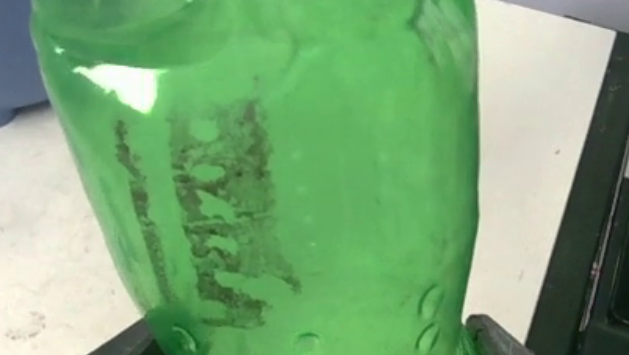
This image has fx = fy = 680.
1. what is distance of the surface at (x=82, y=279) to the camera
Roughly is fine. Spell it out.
four hundred seventy millimetres
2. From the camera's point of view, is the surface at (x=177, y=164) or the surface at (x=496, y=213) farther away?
the surface at (x=496, y=213)
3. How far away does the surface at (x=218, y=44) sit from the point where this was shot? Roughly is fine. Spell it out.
eighty-four millimetres
